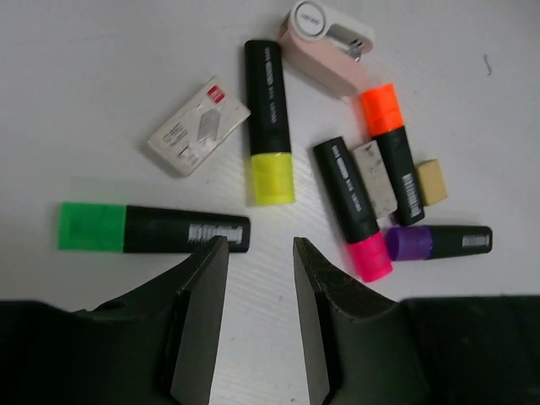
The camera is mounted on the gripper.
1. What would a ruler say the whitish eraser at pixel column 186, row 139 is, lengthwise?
approx. 55 millimetres
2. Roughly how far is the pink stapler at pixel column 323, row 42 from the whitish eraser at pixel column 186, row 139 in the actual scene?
approx. 105 millimetres
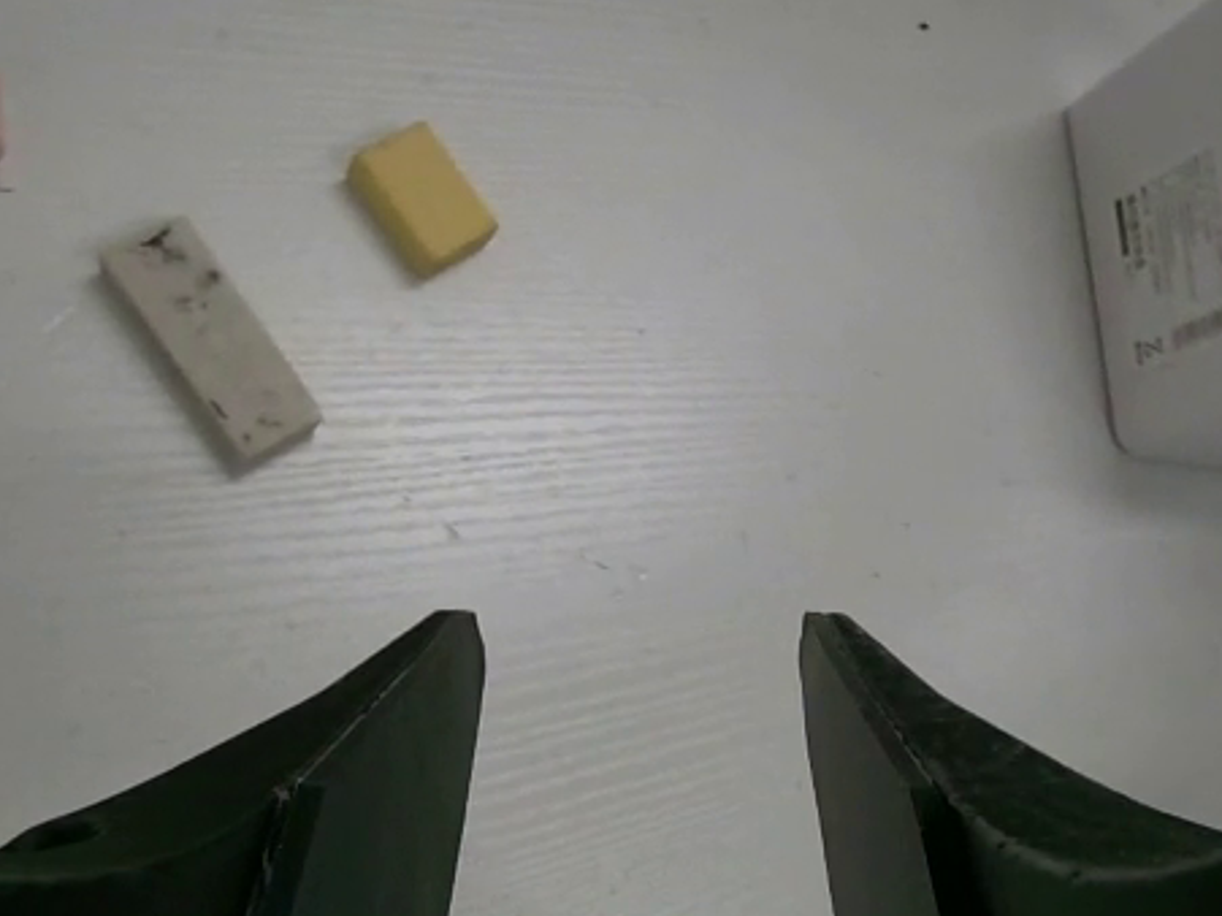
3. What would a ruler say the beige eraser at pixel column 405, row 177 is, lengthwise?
approx. 33 millimetres
